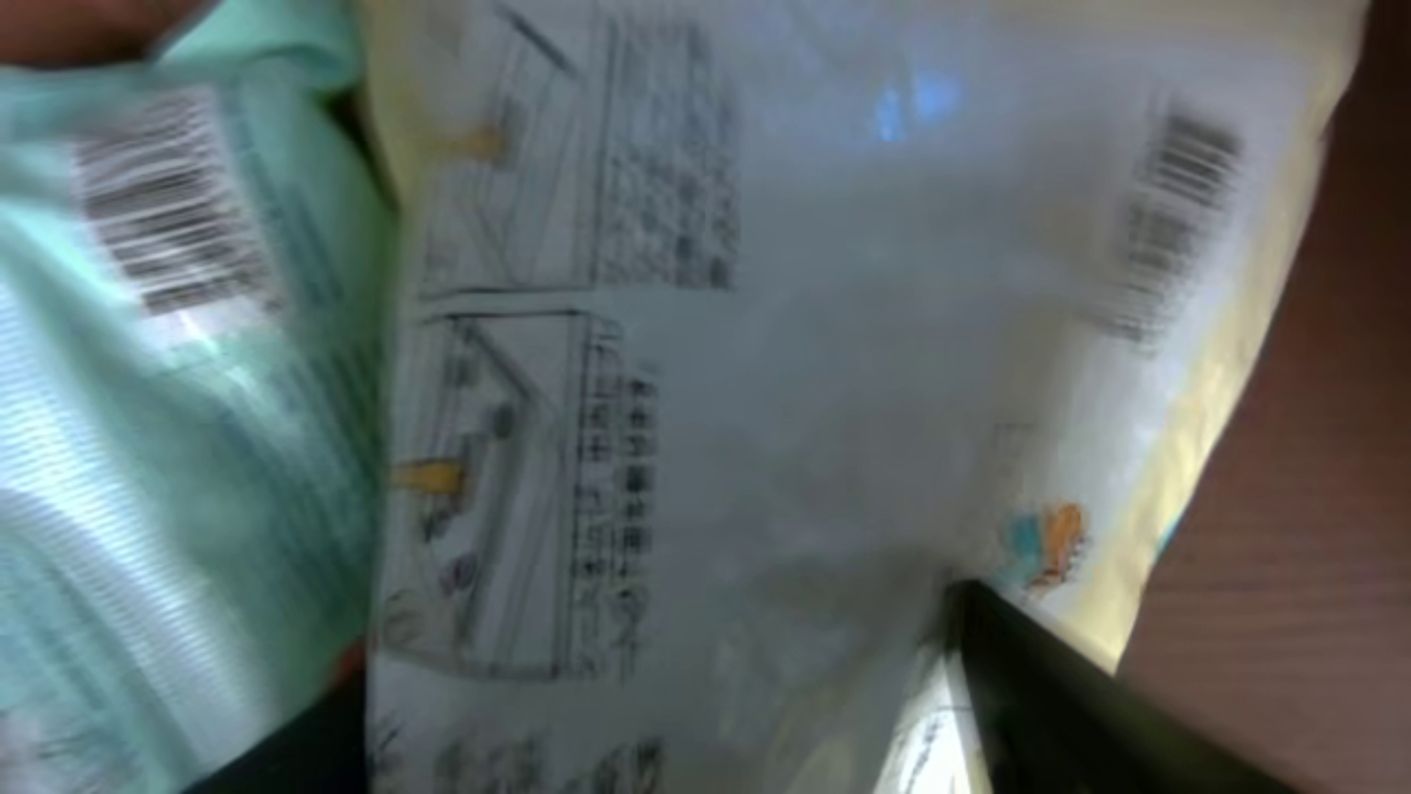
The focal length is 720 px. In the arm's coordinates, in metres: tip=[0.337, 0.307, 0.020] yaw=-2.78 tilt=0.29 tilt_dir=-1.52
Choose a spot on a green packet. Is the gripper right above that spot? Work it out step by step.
Green packet: at (133, 331)
Spot straight below the gripper: (697, 656)
Gap right in the picture ≈ -0.067 m
Gap up in the picture ≈ 0.043 m
Picture right, in the arm's axes = (cos(yaw), sin(yaw)) = (cos(-2.78), sin(-2.78)) = (-0.935, -0.354)
Picture up, in the arm's axes = (-sin(yaw), cos(yaw)) = (0.354, -0.935)
Move = gap right × picture right + gap up × picture up = -0.067 × (-0.935, -0.354) + 0.043 × (0.354, -0.935) = (0.078, -0.016) m
Goal = tip + move = (0.337, 0.307) + (0.078, -0.016) = (0.415, 0.291) m
Length of the move = √(0.078² + (-0.016)²) = 0.080 m
Lined up (within 0.02 m)? 0.080 ≥ 0.02, so no
